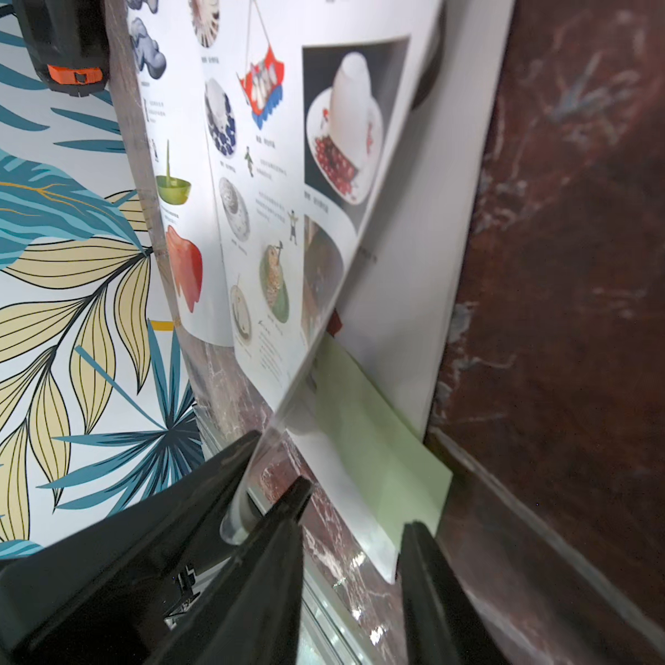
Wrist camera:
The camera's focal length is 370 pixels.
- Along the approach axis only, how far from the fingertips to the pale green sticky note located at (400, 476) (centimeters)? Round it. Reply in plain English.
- The along-axis distance from the fingertips to the pale green sticky note located at (400, 476) works out to 3 centimeters.
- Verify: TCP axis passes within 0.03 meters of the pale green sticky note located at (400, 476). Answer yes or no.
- Yes
